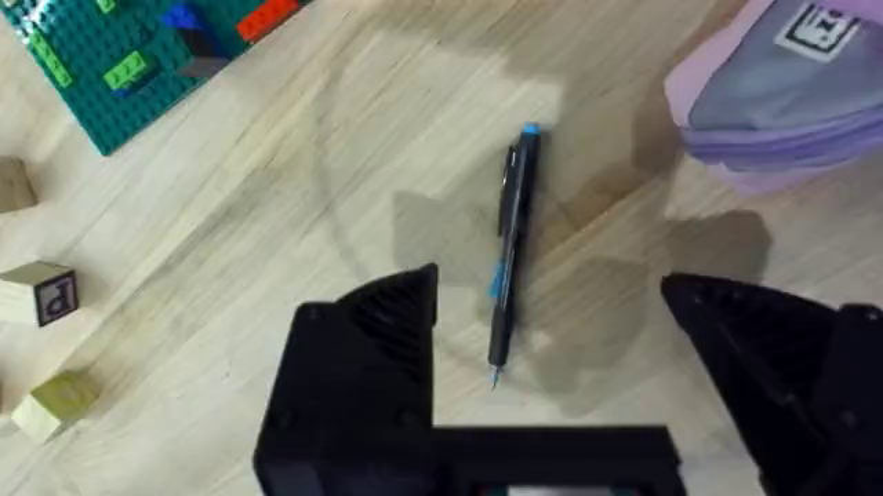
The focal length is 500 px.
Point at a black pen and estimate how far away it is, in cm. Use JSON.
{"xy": [511, 255], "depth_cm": 25.9}
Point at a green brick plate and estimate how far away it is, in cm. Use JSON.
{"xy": [124, 55], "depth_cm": 27.3}
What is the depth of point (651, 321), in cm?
26.7
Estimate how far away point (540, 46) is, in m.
0.238
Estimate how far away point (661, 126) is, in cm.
23.8
